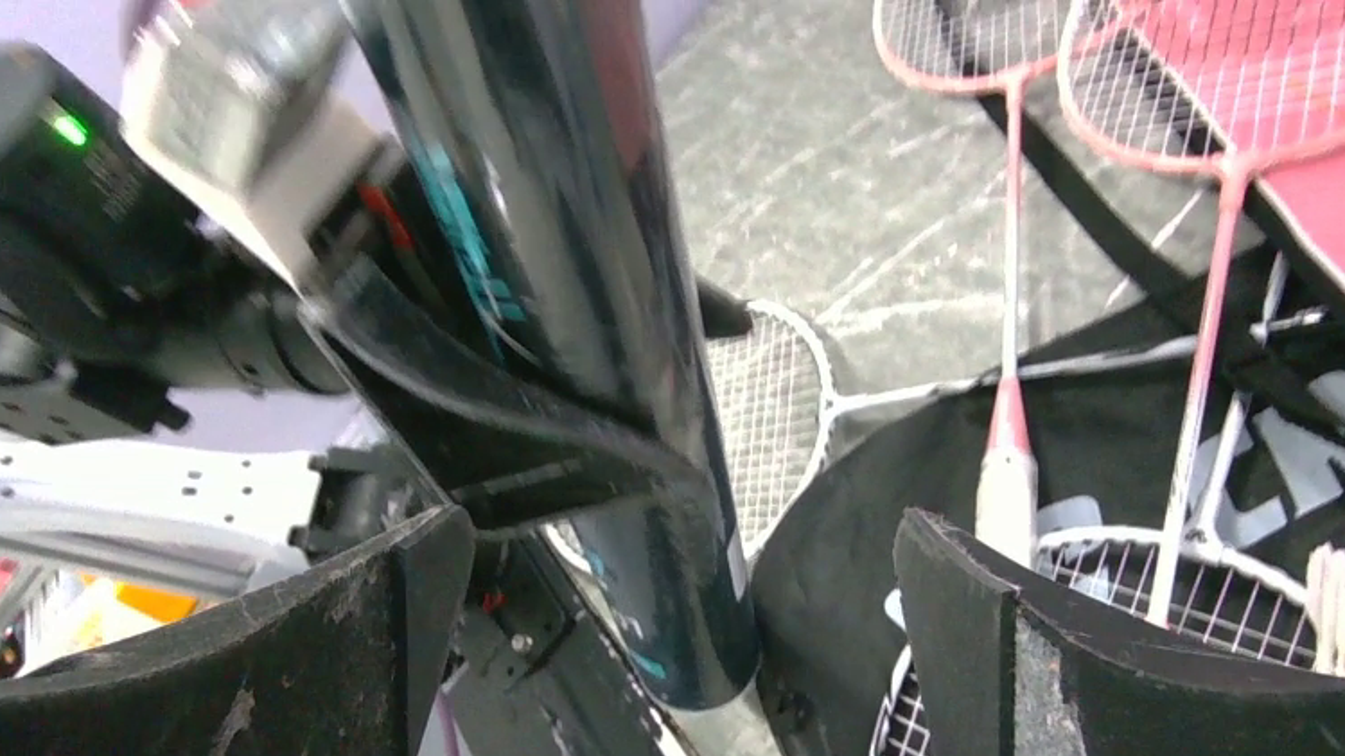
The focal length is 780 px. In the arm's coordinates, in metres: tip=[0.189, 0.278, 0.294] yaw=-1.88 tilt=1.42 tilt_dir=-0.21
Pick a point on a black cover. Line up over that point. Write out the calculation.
Black cover: pixel (1315, 501)
Spot straight below the gripper: (1032, 725)
Error right in the picture ≈ 0.132 m
Error up in the picture ≈ 0.077 m
Picture right, in the arm's axes = (cos(yaw), sin(yaw)) = (cos(-1.88), sin(-1.88)) = (-0.304, -0.953)
Picture up, in the arm's axes = (-sin(yaw), cos(yaw)) = (0.953, -0.304)
Move = error right * picture right + error up * picture up = 0.132 * (-0.304, -0.953) + 0.077 * (0.953, -0.304) = (0.033, -0.149) m
New position = tip + move = (0.189, 0.278) + (0.033, -0.149) = (0.222, 0.129) m
Length of the move = sqrt(0.033^2 + (-0.149)^2) = 0.153 m
Lined up already (within 0.02 m)? 0.153 >= 0.02, so no
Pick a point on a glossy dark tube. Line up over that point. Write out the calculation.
Glossy dark tube: pixel (516, 76)
Spot straight below the gripper: (1032, 725)
Error right in the picture ≈ -0.010 m
Error up in the picture ≈ 0.085 m
Picture right, in the arm's axes = (cos(yaw), sin(yaw)) = (cos(-1.88), sin(-1.88)) = (-0.304, -0.953)
Picture up, in the arm's axes = (-sin(yaw), cos(yaw)) = (0.953, -0.304)
Move = error right * picture right + error up * picture up = -0.010 * (-0.304, -0.953) + 0.085 * (0.953, -0.304) = (0.084, -0.016) m
New position = tip + move = (0.189, 0.278) + (0.084, -0.016) = (0.273, 0.262) m
Length of the move = sqrt(0.084^2 + (-0.016)^2) = 0.086 m
Lined up already (within 0.02 m)? 0.086 >= 0.02, so no
